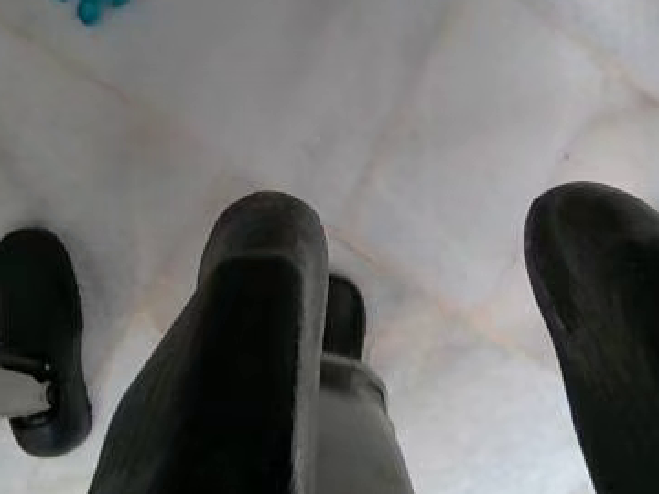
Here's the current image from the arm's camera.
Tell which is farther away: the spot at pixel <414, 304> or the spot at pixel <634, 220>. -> the spot at pixel <414, 304>
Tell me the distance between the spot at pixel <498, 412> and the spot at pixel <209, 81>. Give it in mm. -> around 378 millimetres
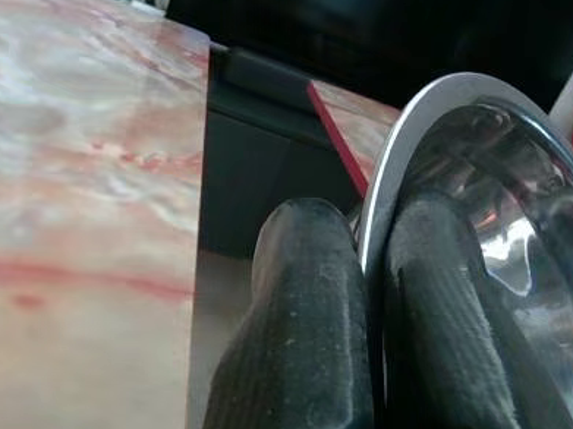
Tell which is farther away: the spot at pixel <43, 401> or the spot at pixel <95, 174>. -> the spot at pixel <95, 174>
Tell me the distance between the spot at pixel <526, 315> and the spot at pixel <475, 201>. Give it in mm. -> around 40 millimetres
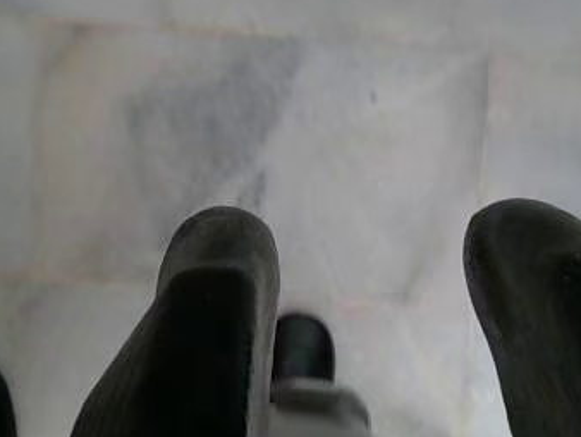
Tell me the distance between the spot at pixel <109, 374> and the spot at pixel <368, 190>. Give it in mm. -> around 587 millimetres
